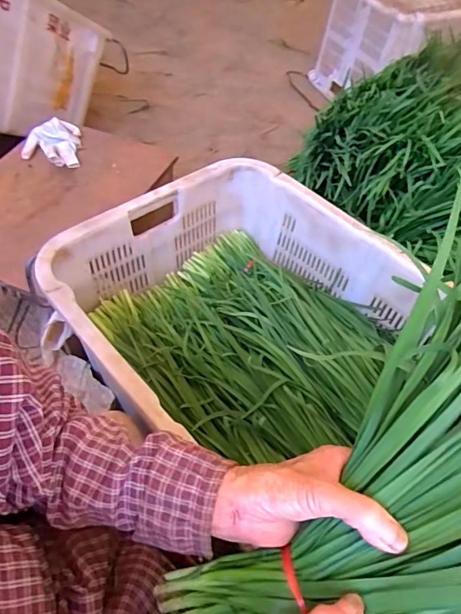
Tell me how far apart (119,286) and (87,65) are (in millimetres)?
914

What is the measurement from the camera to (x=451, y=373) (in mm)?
266

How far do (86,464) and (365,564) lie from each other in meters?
0.22

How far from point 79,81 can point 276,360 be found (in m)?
1.23

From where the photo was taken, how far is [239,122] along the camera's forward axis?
1573mm

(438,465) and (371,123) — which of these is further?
(371,123)

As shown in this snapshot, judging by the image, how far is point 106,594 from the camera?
0.39 meters

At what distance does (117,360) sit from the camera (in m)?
0.53

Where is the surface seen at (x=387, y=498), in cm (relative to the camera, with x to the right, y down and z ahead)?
(10.1, 12.3, 27.8)

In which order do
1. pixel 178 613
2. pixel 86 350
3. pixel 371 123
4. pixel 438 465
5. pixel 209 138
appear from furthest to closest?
1. pixel 209 138
2. pixel 371 123
3. pixel 86 350
4. pixel 178 613
5. pixel 438 465

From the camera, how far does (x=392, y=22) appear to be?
1.39 metres

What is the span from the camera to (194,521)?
0.31 metres

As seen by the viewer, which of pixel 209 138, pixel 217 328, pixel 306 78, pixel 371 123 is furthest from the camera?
pixel 306 78

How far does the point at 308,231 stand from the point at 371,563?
2.025 feet

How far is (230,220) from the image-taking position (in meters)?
0.90

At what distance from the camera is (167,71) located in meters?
1.71

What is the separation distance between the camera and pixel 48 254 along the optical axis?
0.63 meters

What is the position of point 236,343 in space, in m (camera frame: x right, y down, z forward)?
(0.009, 0.058, 0.684)

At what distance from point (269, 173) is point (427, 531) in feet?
2.18

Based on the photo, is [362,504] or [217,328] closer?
[362,504]

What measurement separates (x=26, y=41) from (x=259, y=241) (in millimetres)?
744

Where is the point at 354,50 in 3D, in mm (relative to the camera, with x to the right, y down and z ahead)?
(439, -913, 1535)

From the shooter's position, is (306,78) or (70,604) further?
(306,78)
